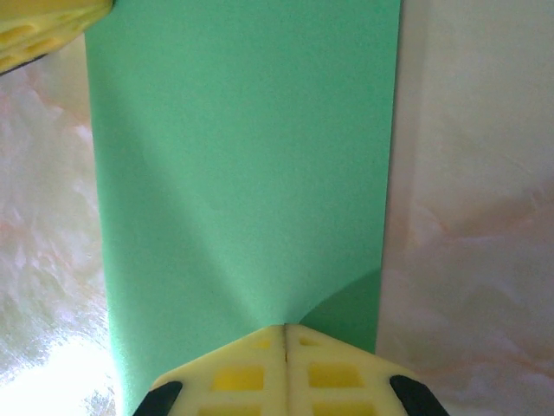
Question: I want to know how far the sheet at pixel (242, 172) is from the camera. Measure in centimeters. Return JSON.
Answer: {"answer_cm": 9.0}

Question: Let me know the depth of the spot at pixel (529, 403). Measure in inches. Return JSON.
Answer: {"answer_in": 2.7}

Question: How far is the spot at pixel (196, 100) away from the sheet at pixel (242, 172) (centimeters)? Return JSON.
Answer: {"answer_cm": 2.4}

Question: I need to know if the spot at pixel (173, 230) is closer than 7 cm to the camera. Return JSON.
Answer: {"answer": false}

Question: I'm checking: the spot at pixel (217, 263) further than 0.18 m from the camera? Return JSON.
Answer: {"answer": false}

